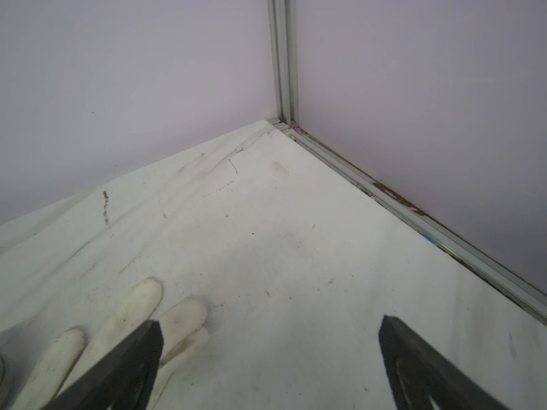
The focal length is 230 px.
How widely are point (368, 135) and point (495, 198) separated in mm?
149

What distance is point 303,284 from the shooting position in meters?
0.21

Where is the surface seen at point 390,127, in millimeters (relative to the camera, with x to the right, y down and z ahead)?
(143, -89, 284)

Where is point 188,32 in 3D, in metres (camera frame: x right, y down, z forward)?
(-0.119, -0.225, 0.312)

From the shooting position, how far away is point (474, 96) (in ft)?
0.66

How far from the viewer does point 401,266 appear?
0.21 metres

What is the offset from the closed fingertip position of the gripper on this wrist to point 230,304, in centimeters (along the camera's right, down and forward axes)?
(-3.3, 3.2, 10.2)

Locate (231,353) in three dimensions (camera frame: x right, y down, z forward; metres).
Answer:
(-0.032, 0.103, 0.174)

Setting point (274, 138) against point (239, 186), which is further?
point (274, 138)

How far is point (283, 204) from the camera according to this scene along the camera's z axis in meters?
0.27

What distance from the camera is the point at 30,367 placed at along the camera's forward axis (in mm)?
174

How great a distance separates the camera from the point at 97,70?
283 mm

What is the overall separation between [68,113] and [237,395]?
0.36 meters

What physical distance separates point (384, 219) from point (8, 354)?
0.35 metres

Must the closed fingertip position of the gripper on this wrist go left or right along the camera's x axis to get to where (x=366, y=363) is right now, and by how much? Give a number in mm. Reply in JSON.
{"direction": "right", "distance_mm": 67}

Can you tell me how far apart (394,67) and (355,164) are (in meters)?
0.14

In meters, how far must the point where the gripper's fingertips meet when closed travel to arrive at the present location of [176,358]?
0.10

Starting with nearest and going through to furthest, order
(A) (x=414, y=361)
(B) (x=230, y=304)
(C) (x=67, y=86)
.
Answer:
(A) (x=414, y=361) < (B) (x=230, y=304) < (C) (x=67, y=86)

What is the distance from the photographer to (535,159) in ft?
0.61

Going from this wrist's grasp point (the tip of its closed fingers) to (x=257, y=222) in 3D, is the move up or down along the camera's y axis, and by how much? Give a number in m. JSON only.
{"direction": "up", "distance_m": 0.029}

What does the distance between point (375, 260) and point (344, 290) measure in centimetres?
4.3

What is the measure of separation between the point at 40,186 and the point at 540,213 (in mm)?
561

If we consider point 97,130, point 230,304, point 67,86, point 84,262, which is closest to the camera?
point 230,304

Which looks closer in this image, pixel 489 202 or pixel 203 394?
pixel 203 394

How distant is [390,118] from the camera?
0.910ft

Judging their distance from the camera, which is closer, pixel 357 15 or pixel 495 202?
pixel 495 202

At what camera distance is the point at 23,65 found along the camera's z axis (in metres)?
0.25
